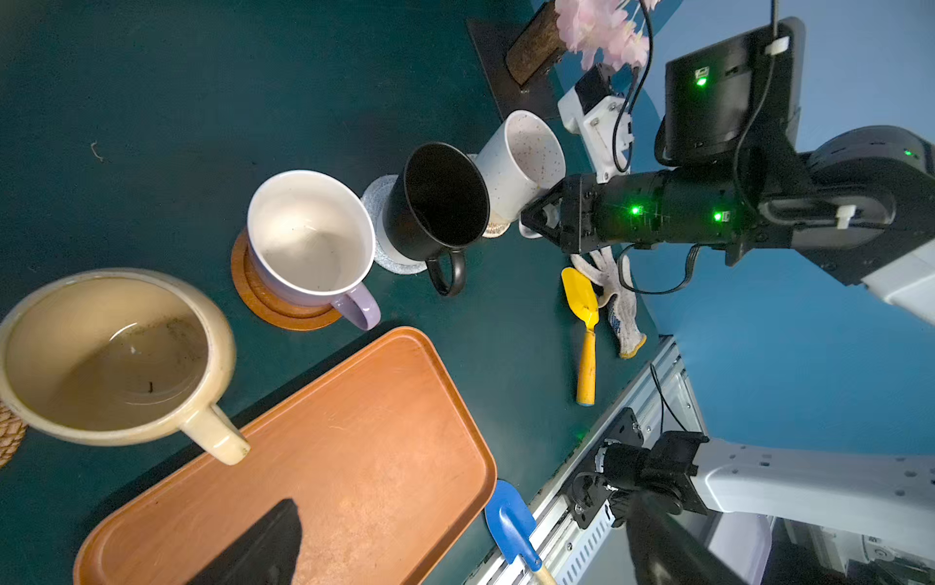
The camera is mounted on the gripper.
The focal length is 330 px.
[request] fingertips to the lavender mug, full move in tool frame pls
In inches, please. Return JSON. Count left and down and forward as positive.
[reply] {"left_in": 5.2, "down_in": -0.6, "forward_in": 8.5}
[request] In the left-right direction, how far is the brown wood coaster at column 280, row 313 from the fingers? In inches, please. Return JSON. Use signs: + is left.
[reply] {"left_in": 6.5}
[request] I want to know how far the brown wood coaster at column 280, row 313 is from the camera. In inches, please. Return JSON.
[reply] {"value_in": 11.5}
